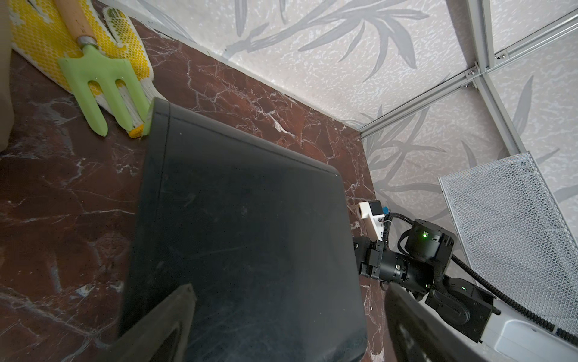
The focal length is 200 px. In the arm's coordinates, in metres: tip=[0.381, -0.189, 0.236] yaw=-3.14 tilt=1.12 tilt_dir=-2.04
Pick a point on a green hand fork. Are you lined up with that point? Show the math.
Green hand fork: pixel (95, 67)
Where the gripper would land if lowered vertically: (246, 293)
Error right in the image ≈ -0.135 m
Error up in the image ≈ 0.230 m
Image right, in the arm's axes = (cos(yaw), sin(yaw)) = (cos(-3.14), sin(-3.14)) = (-1.000, -0.002)
Image up, in the arm's axes = (-sin(yaw), cos(yaw)) = (0.002, -1.000)
Move = error right · image right + error up · image up = -0.135 · (-1.000, -0.002) + 0.230 · (0.002, -1.000) = (0.135, -0.230) m
New position = tip + move = (0.381, -0.189) + (0.135, -0.230) = (0.516, -0.419) m
Length of the move = √(0.135² + (-0.230)²) = 0.267 m
Lined up (within 0.02 m)? 0.267 ≥ 0.02, so no
